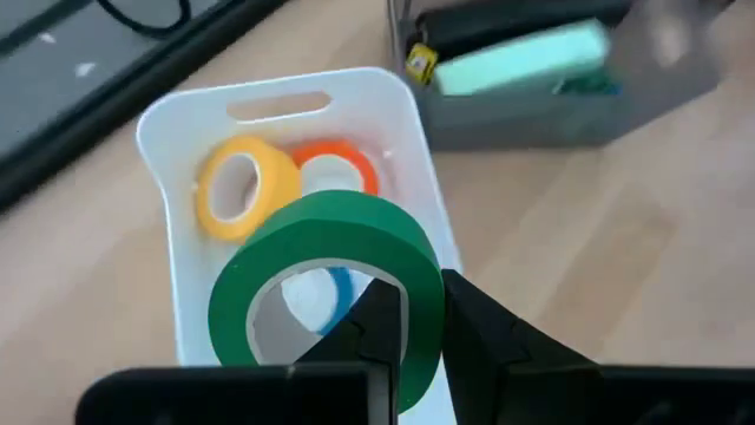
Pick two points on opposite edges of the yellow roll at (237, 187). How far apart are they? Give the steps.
True size: about 6.3 cm
Endpoints: (198, 219), (282, 152)
Apparent size = sqrt((282 - 198)^2 + (219 - 152)^2) = 107 px
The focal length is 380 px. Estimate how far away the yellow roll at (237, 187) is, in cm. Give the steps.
Distance = focal length * true size / apparent size = 380 * 6.3 / 107 = 22.4 cm
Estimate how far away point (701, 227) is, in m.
0.291
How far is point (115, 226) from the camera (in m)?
0.249
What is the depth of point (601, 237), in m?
0.280
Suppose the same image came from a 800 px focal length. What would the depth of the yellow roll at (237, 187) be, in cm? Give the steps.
Distance = focal length * true size / apparent size = 800 * 6.3 / 107 = 47.1 cm
